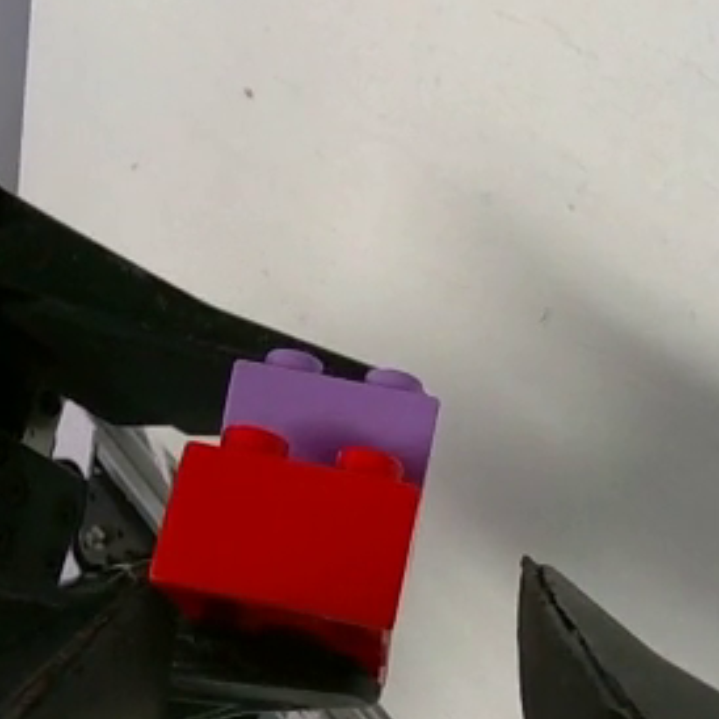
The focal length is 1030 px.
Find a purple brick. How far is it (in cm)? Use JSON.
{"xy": [326, 415], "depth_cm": 15.4}
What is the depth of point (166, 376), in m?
0.183
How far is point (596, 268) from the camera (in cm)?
32.9
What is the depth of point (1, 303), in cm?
16.7
